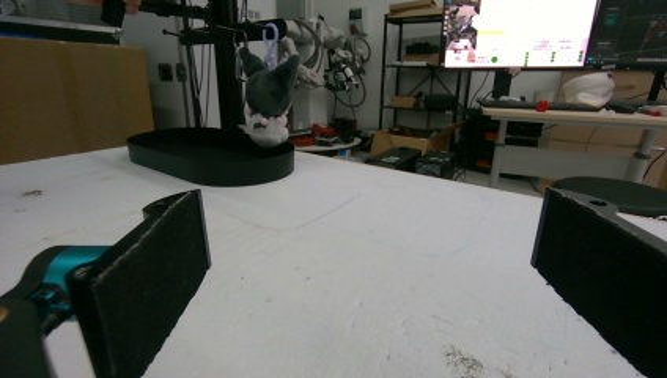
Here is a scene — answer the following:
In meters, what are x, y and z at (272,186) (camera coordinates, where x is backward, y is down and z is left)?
(-0.415, -0.002, 0.073)

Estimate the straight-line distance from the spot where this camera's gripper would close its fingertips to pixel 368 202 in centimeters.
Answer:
26.0

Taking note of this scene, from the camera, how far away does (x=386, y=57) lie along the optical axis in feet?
10.808

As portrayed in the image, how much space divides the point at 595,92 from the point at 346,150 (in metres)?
1.878

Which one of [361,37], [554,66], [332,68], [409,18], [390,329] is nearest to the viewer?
[390,329]

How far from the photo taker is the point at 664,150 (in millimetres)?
1880

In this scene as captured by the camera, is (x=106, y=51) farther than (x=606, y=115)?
Yes

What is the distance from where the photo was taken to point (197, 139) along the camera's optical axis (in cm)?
62.6

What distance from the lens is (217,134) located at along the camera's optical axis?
61.6 cm

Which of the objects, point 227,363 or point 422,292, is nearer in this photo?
point 227,363

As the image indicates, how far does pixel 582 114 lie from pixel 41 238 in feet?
5.086

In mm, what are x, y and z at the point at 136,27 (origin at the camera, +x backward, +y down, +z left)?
(-2357, -1117, 1371)

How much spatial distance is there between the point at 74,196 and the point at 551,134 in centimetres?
233.9

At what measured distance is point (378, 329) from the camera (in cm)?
18.8

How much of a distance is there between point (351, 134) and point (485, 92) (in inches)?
48.08

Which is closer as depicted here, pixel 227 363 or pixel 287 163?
pixel 227 363

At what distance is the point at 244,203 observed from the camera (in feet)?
1.177

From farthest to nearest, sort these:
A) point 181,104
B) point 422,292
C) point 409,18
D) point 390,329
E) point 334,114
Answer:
point 334,114 > point 409,18 > point 181,104 > point 422,292 > point 390,329

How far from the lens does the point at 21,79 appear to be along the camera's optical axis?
150.6cm

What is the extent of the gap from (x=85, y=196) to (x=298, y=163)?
269 mm

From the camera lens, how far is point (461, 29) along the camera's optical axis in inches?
62.00

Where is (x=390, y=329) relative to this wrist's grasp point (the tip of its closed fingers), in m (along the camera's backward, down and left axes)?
(-0.076, 0.071, -0.023)

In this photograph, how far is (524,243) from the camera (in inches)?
11.17

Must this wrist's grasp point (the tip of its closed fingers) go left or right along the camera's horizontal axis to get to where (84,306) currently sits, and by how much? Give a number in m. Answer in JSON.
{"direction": "left", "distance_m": 0.045}

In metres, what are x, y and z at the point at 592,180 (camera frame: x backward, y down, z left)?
(-1.081, -0.026, -0.825)

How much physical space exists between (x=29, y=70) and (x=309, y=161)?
172.4 centimetres

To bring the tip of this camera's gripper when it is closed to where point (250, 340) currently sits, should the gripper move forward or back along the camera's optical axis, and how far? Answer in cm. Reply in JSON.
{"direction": "forward", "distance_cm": 6.7}
